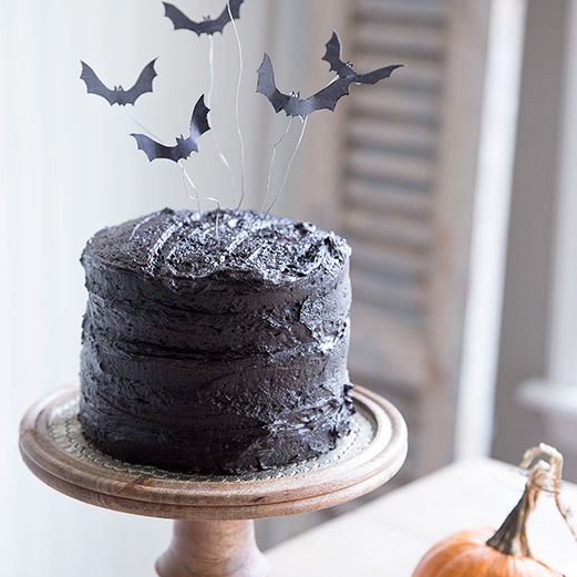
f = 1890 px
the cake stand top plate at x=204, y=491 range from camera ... 128.2 centimeters
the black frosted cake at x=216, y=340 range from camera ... 130.3 centimeters
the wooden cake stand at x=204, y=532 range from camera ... 138.4 centimeters
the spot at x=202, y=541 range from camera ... 138.9 centimeters
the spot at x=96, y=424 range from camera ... 136.9 centimeters
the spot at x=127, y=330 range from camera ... 132.8 centimeters
